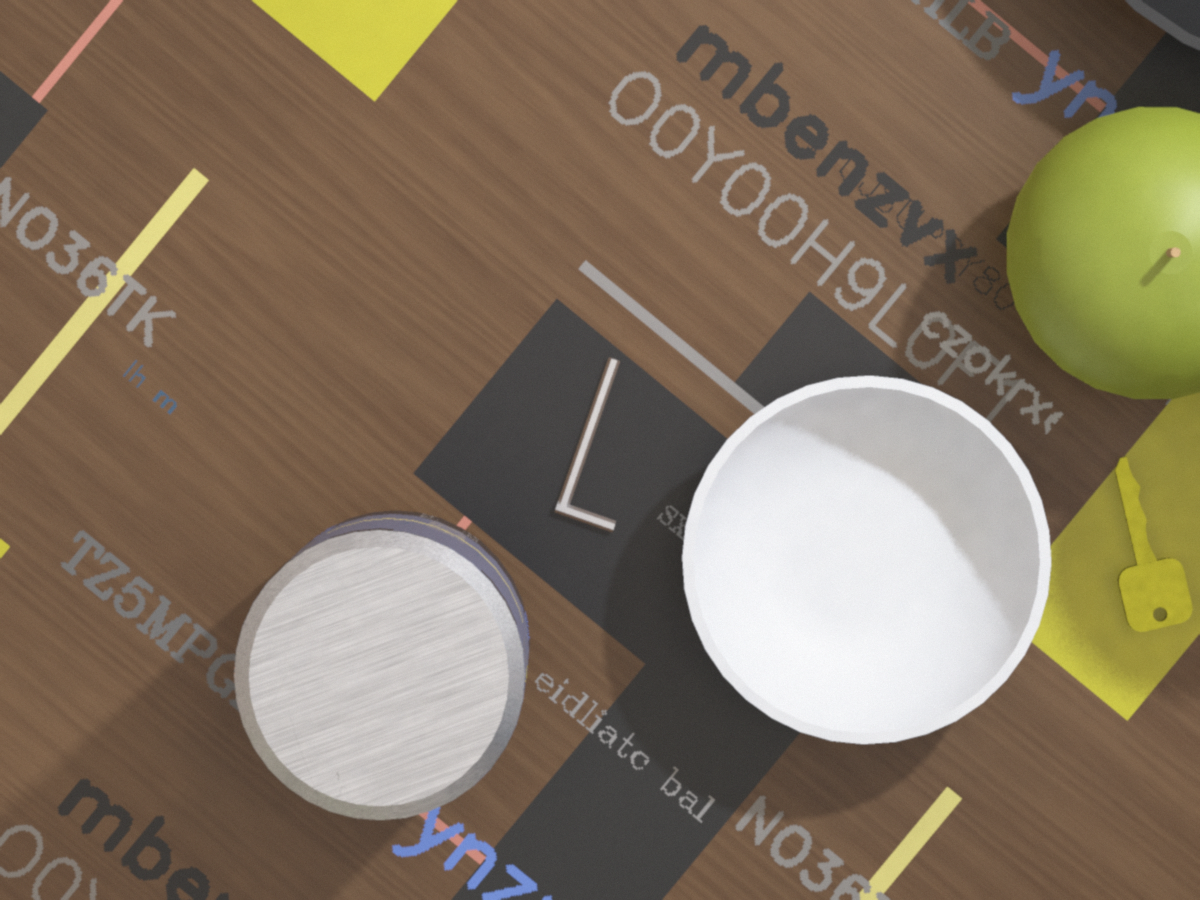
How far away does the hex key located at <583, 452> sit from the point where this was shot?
The depth is 1.27 m.
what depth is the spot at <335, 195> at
About 1.27 m.
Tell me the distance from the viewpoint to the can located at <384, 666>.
That's 1.16 m.
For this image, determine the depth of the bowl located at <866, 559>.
Depth: 1.27 m.
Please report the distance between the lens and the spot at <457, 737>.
I'd say 1.17 m.
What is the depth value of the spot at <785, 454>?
Somewhere near 1.26 m.
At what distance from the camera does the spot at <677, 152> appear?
The camera is 1.27 m from the spot at <677, 152>.
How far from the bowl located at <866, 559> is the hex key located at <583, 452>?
Roughly 0.08 m.
